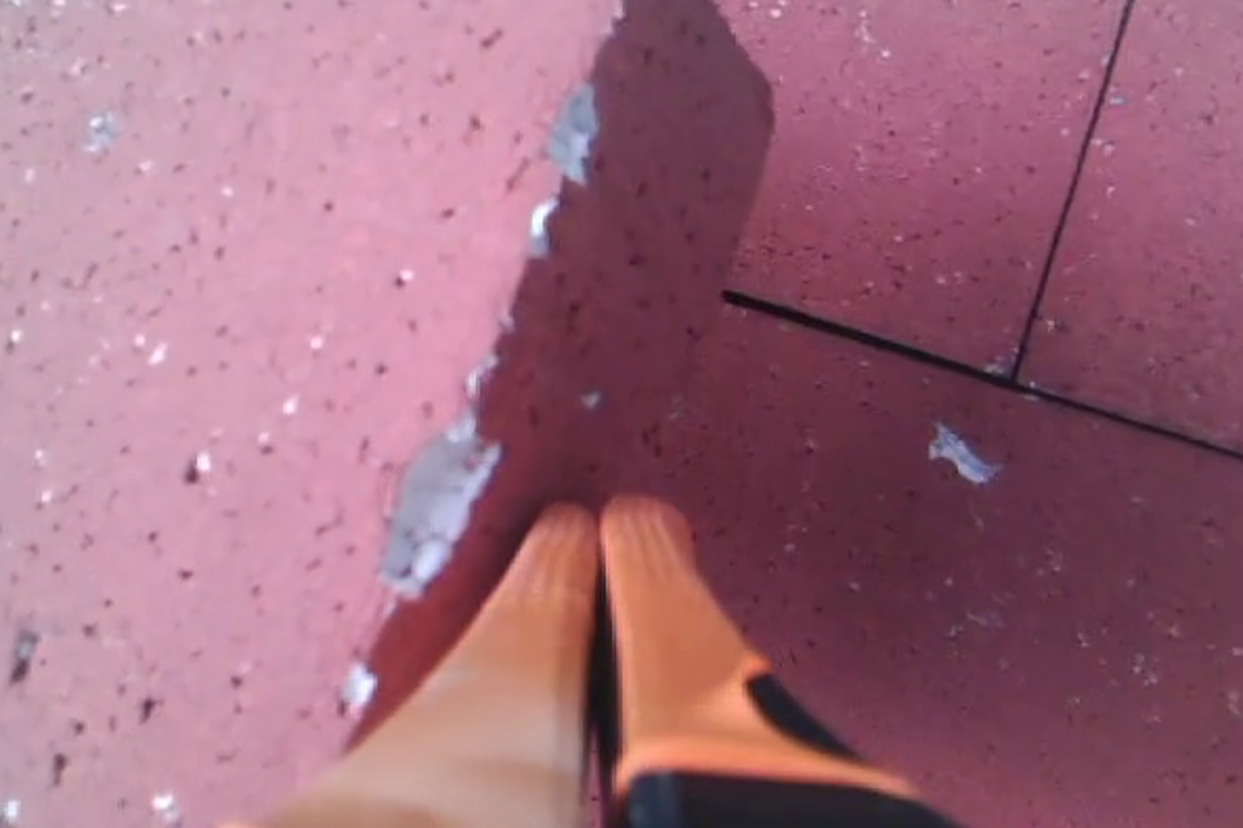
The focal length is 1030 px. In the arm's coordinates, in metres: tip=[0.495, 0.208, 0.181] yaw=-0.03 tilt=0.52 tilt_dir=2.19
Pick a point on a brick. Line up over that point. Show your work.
Brick: at (1160, 328)
Going straight down, the gripper lands at: (789, 459)
Gap right in the picture ≈ 0.085 m
Gap up in the picture ≈ 0.035 m
Picture right, in the arm's axes = (cos(yaw), sin(yaw)) = (cos(-0.03), sin(-0.03)) = (1.000, -0.030)
Picture up, in the arm's axes = (-sin(yaw), cos(yaw)) = (0.030, 1.000)
Move = gap right × picture right + gap up × picture up = 0.085 × (1.000, -0.030) + 0.035 × (0.030, 1.000) = (0.086, 0.032) m
Goal = tip + move = (0.495, 0.208) + (0.086, 0.032) = (0.581, 0.240) m
Distance to move = √(0.086² + 0.032²) = 0.092 m
Already lined up (within 0.02 m)? 0.092 ≥ 0.02, so no
